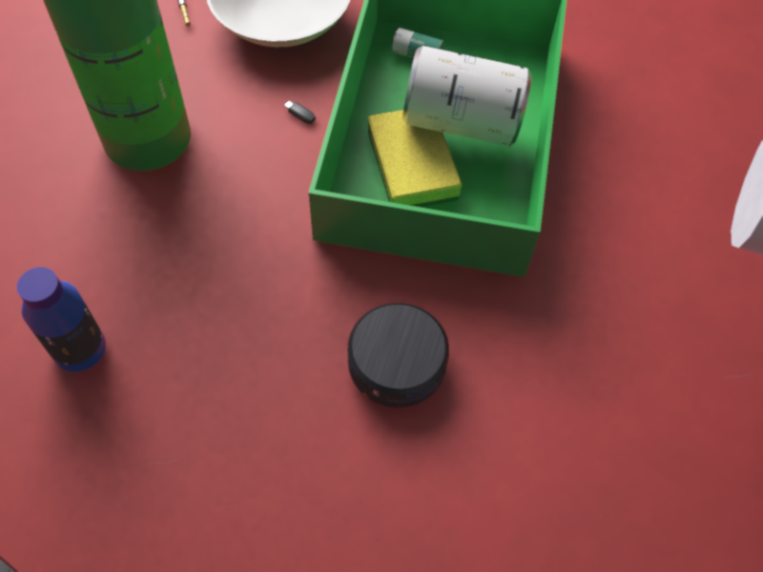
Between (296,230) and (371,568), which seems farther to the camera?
(296,230)

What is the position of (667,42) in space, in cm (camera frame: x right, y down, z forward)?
(31.5, -26.9, 93.1)

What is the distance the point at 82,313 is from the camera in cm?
66.9

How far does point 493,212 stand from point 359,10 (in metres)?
0.305

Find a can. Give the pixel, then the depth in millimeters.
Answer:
(466, 96), 768 millimeters

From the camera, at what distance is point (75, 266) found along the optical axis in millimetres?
770

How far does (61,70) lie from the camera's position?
89.0cm

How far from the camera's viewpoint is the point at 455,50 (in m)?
0.914

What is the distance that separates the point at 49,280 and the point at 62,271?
138 mm

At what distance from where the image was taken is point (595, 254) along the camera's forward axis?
790 millimetres

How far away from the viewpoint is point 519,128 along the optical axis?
2.552ft

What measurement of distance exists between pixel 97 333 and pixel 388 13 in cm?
47.0

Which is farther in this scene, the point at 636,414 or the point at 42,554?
the point at 636,414

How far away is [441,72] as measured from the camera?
0.768 m

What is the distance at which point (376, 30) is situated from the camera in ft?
3.040

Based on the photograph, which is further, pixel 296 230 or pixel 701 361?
pixel 296 230

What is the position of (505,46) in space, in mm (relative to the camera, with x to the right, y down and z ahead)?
(136, -261, 919)

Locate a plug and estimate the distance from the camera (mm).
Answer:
(300, 112), 857 mm

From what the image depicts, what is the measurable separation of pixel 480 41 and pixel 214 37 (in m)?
0.290
